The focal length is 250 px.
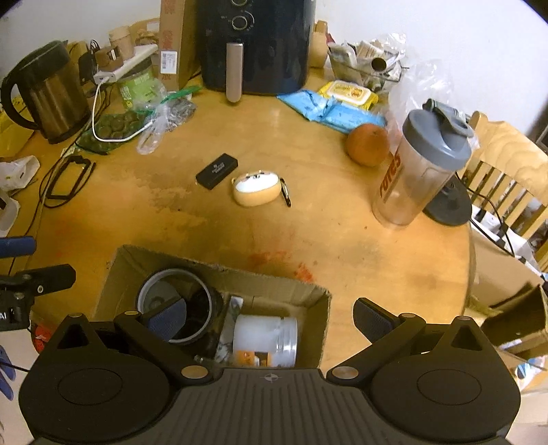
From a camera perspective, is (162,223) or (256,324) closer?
(256,324)

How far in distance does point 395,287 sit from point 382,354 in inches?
11.80

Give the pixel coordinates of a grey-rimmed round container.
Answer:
(160, 294)

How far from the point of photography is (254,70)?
0.469m

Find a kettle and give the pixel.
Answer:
(47, 92)

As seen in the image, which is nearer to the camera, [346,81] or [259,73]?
[259,73]

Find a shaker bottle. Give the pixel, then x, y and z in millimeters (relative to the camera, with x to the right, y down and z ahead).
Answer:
(419, 164), at (171, -84, 251)

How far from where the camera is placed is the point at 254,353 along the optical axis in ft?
0.755

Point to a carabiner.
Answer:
(286, 193)

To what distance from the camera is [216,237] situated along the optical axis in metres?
0.351

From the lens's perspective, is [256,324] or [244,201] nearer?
[256,324]

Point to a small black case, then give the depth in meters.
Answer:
[216, 170], 0.391 meters

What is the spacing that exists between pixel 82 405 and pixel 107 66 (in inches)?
22.76

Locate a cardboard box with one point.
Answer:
(219, 270)

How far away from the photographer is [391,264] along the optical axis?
1.115 ft

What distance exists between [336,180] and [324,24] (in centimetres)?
57.4

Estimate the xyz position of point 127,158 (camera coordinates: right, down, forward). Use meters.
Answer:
(-0.276, -0.153, 0.426)

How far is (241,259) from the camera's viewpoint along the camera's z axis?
13.22 inches

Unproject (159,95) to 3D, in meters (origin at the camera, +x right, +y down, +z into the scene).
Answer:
(-0.250, -0.321, 0.477)

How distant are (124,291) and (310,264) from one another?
0.787 feet

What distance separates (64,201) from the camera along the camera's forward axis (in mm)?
375

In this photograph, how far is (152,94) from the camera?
1.598 feet

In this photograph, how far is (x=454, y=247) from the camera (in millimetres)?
358
